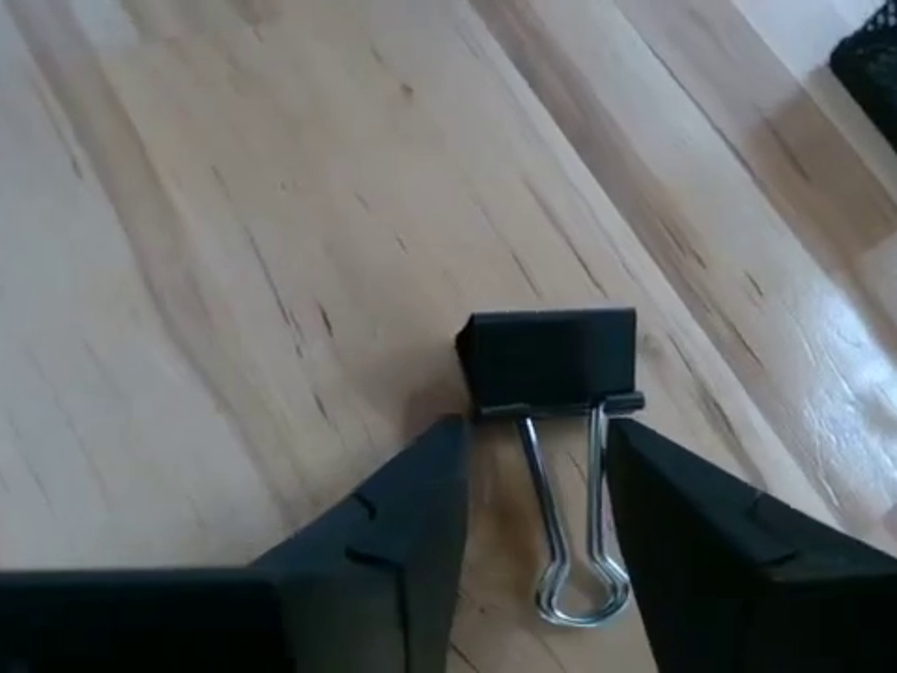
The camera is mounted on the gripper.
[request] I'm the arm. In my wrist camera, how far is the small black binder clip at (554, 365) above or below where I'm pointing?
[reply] up 0.6 inches
